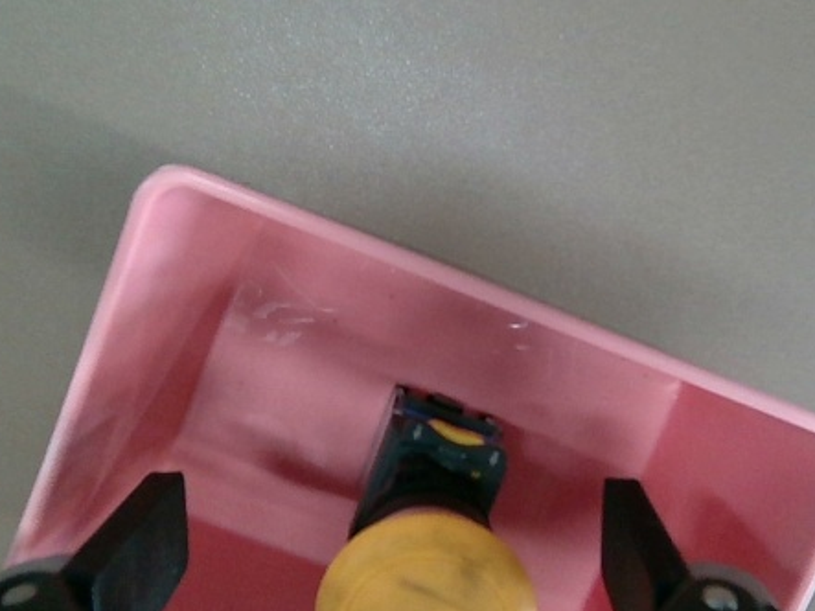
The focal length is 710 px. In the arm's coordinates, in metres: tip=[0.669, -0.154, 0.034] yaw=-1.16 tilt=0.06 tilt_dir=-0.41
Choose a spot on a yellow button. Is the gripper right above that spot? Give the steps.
Yellow button: pixel (425, 593)
Spot straight below the gripper: (401, 495)
Gap right in the picture: about 0.004 m
Gap up in the picture: about 0.002 m
Picture right, in the arm's axes = (cos(yaw), sin(yaw)) = (cos(-1.16), sin(-1.16)) = (0.399, -0.917)
Picture up, in the arm's axes = (-sin(yaw), cos(yaw)) = (0.917, 0.399)
Move = gap right * picture right + gap up * picture up = 0.004 * (0.399, -0.917) + 0.002 * (0.917, 0.399) = (0.003, -0.003) m
Target = tip + move = (0.669, -0.154) + (0.003, -0.003) = (0.672, -0.157) m
Length of the move = sqrt(0.003^2 + (-0.003)^2) = 0.004 m
Lined up (within 0.02 m)? 0.004 < 0.02, so yes
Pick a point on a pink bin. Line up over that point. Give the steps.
Pink bin: pixel (256, 326)
Spot straight below the gripper: (401, 495)
Gap right in the picture: about -0.040 m
Gap up in the picture: about 0.034 m
Picture right, in the arm's axes = (cos(yaw), sin(yaw)) = (cos(-1.16), sin(-1.16)) = (0.399, -0.917)
Picture up, in the arm's axes = (-sin(yaw), cos(yaw)) = (0.917, 0.399)
Move = gap right * picture right + gap up * picture up = -0.040 * (0.399, -0.917) + 0.034 * (0.917, 0.399) = (0.015, 0.050) m
Target = tip + move = (0.669, -0.154) + (0.015, 0.050) = (0.684, -0.104) m
Length of the move = sqrt(0.015^2 + 0.050^2) = 0.052 m
Lined up before the move (within 0.02 m)? 0.052 >= 0.02, so no
